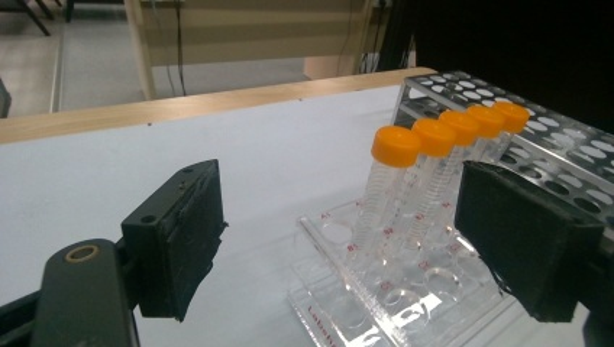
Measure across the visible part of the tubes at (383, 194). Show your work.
Actual size ~ 6.0 cm
Edges: (371, 244), (400, 127)
Apparent size = sqrt((400 - 371)**2 + (244 - 127)**2) = 121 px
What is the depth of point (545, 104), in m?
1.053
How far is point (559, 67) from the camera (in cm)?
99.3
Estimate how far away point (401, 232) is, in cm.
16.9
